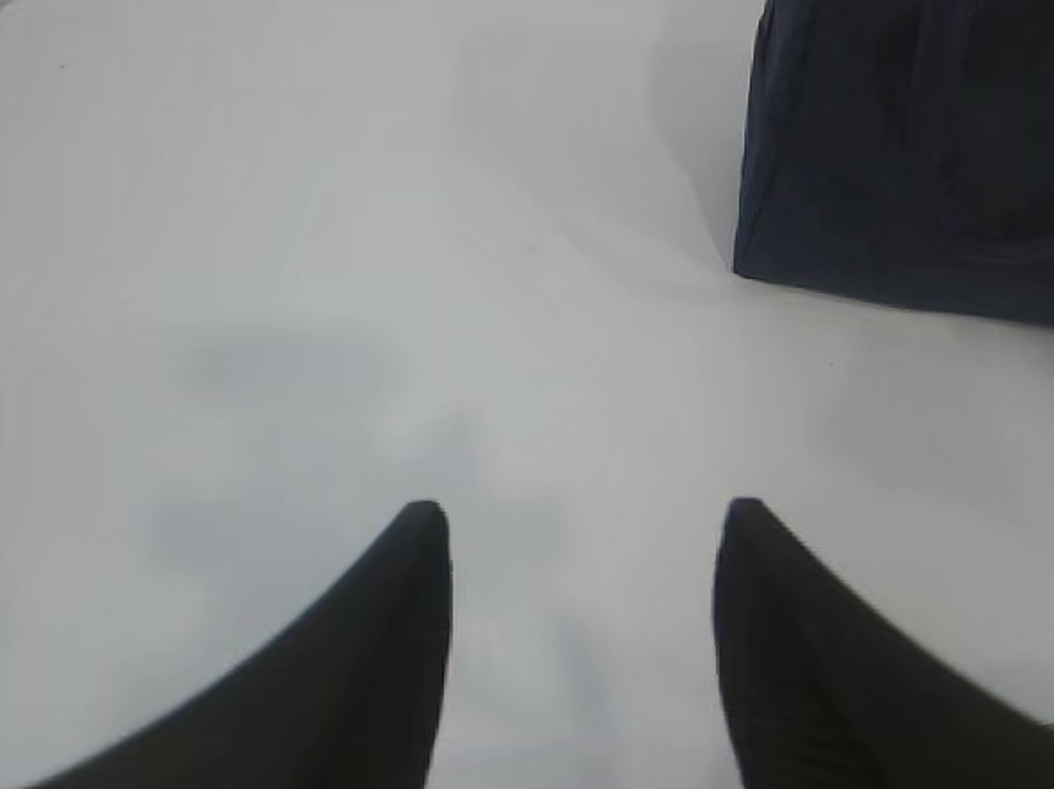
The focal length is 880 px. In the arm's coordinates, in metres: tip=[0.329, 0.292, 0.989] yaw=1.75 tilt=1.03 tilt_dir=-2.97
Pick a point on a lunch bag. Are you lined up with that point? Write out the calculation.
Lunch bag: pixel (942, 129)
Spot straight below the gripper: below the picture
Offset right in the picture ≈ 0.121 m
Offset up in the picture ≈ 0.184 m
Picture right, in the arm's axes = (cos(yaw), sin(yaw)) = (cos(1.75), sin(1.75)) = (-0.178, 0.984)
Picture up, in the arm's axes = (-sin(yaw), cos(yaw)) = (-0.984, -0.178)
Move = offset right × picture right + offset up × picture up = 0.121 × (-0.178, 0.984) + 0.184 × (-0.984, -0.178) = (-0.203, 0.086) m
Target = tip + move = (0.329, 0.292) + (-0.203, 0.086) = (0.126, 0.378) m
Distance to move = √((-0.203)² + 0.086²) = 0.220 m
Lined up (within 0.02 m)? 0.220 ≥ 0.02, so no
